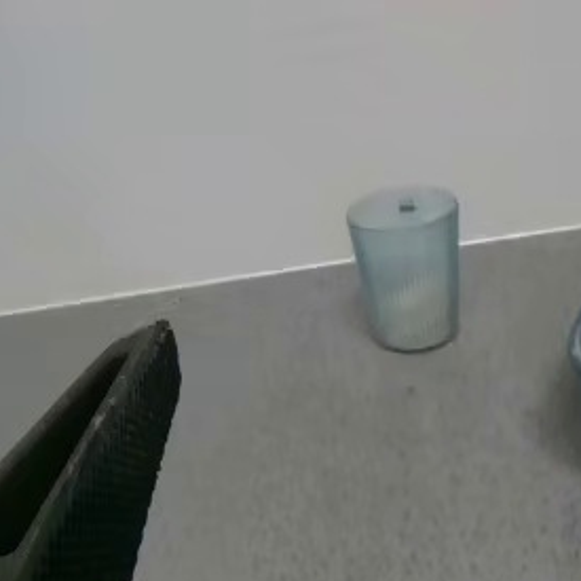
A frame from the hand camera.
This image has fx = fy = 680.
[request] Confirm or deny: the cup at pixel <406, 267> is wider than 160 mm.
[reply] Nope
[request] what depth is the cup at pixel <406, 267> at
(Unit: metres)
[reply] 0.494 m
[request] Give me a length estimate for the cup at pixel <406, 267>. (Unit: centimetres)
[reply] 13.4 cm
